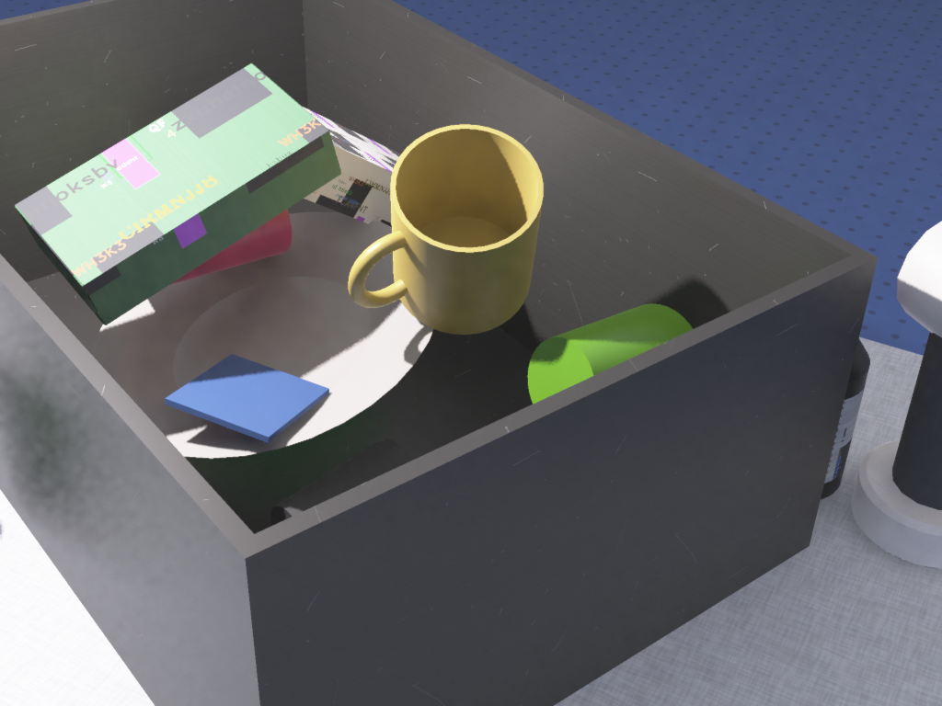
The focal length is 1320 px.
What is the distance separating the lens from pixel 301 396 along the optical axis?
803 mm

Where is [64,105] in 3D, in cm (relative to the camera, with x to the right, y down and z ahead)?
(-31.8, -19.4, 103.4)

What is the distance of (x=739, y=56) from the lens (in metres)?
3.058

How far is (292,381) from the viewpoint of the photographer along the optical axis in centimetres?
81.8

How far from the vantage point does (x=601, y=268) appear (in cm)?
92.0

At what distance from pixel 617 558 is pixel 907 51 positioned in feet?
8.856

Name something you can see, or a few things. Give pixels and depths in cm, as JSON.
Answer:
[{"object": "box", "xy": [179, 191], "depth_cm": 78.4}, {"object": "plate", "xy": [269, 329], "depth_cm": 87.8}]

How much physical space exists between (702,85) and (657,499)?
2348 millimetres

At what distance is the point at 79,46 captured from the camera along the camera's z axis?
1.018 m

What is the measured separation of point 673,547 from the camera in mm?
748

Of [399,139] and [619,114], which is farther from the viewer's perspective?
[619,114]

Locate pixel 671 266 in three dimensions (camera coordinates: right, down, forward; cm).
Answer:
(13.0, -5.7, 86.0)

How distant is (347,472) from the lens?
805mm

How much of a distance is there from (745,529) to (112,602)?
1.216 ft

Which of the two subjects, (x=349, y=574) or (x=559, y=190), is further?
(x=559, y=190)

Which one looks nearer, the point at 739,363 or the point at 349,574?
the point at 349,574

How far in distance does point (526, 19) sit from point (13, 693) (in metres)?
2.689

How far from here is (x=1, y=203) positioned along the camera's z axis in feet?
3.415
